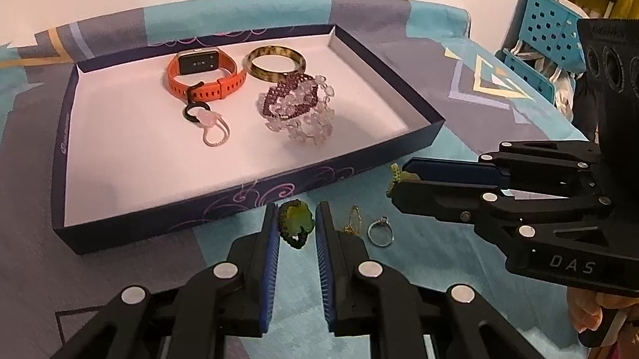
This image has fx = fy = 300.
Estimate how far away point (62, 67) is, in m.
0.276
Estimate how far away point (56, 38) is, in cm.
25.3
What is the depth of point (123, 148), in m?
0.202
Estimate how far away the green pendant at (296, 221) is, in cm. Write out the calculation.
True size ≈ 2.1 cm
Opposite edges: (296, 199), (296, 249)
Size in pixels = 249 - 199 = 50 px
Depth = focal length · true size / size in pixels = 300 · 2.1 / 50 = 12.6 cm
